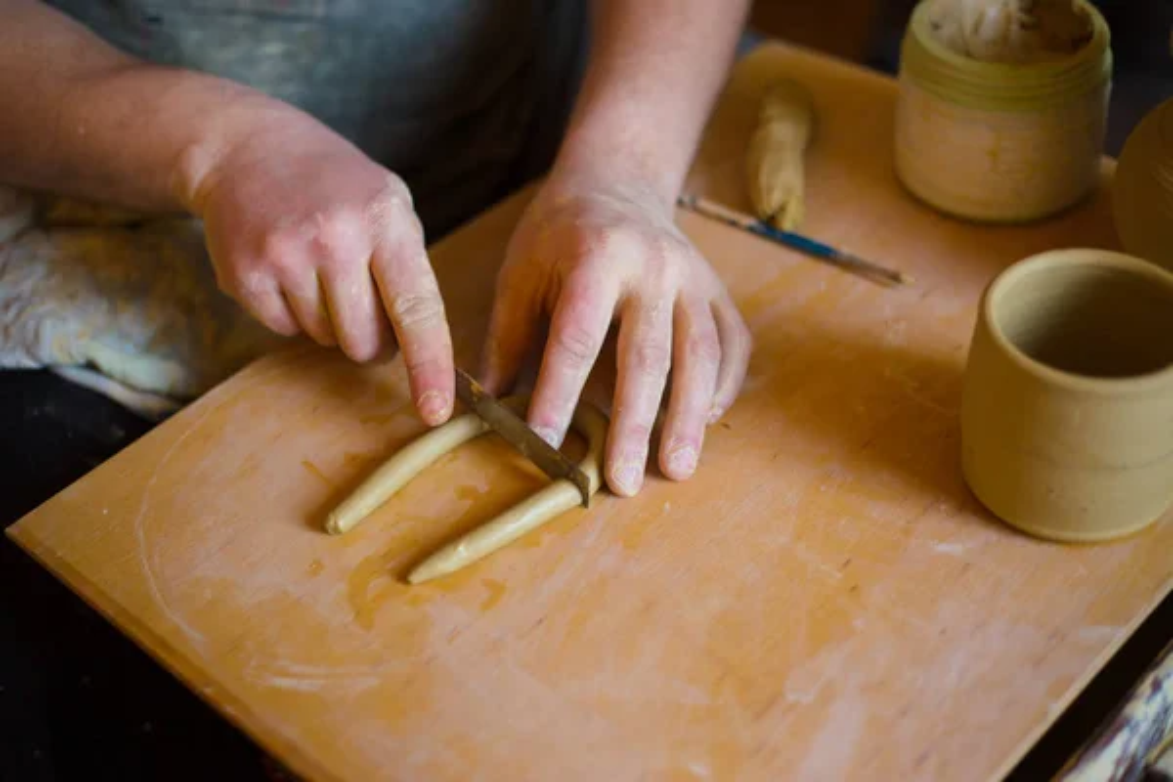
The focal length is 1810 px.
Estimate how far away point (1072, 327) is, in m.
0.901
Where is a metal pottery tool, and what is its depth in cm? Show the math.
Position in the image: (794, 241)
Endpoints: (679, 198), (910, 282)
Apparent span = sqrt((910 - 679)**2 + (282 - 198)**2) = 246 px
Actual span ~ 14.3 cm
Distance from the camera = focal length * actual span / apparent span = 1810 * 14.3 / 246 = 105.2 cm
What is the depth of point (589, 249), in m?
0.960
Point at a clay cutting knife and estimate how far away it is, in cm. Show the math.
Position in the image: (521, 434)
Endpoints: (456, 380), (589, 493)
Apparent span = sqrt((589 - 456)**2 + (493 - 380)**2) = 175 px
Actual span ~ 9.0 cm
Distance from the camera = focal length * actual span / apparent span = 1810 * 9.0 / 175 = 93.1 cm
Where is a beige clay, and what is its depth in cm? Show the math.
Position in the image: (497, 524)
Endpoints: (327, 521), (601, 466)
Apparent span = sqrt((601 - 327)**2 + (521 - 466)**2) = 279 px
Actual span ~ 13.9 cm
Distance from the camera = focal length * actual span / apparent span = 1810 * 13.9 / 279 = 90.2 cm
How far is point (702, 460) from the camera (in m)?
0.932
